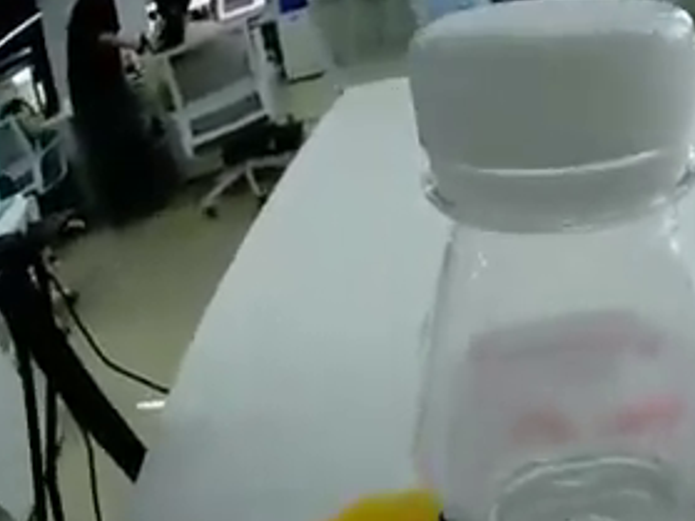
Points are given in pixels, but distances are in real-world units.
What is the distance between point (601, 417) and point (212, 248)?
253.8cm

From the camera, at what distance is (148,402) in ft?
5.660

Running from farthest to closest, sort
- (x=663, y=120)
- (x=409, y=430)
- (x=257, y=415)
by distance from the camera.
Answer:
(x=257, y=415) → (x=409, y=430) → (x=663, y=120)

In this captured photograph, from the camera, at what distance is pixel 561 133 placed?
47 mm

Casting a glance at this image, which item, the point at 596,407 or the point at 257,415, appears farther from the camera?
the point at 257,415

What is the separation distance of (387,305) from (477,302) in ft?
0.856

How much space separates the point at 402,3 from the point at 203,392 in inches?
66.50

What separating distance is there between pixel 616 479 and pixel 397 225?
35.0 centimetres

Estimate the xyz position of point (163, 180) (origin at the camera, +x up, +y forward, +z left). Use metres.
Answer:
(0.467, 3.141, 1.192)

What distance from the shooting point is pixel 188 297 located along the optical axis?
2.187 meters

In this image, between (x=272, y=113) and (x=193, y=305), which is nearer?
(x=193, y=305)

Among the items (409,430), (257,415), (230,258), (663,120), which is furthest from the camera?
(230,258)

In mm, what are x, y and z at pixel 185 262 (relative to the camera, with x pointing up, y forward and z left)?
(-10, 2469, 799)

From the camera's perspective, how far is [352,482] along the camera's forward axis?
0.727 ft

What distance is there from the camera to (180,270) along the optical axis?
242.5cm

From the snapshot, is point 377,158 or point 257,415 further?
point 377,158

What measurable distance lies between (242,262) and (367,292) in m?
0.138

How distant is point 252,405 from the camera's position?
0.940 feet

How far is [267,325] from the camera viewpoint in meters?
0.346

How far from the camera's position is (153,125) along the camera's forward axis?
2.864 meters

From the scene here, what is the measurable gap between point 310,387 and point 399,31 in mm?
1718

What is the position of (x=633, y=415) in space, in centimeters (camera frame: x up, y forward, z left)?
(-2.0, 5.7, -3.5)

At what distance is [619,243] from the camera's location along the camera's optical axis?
52 mm
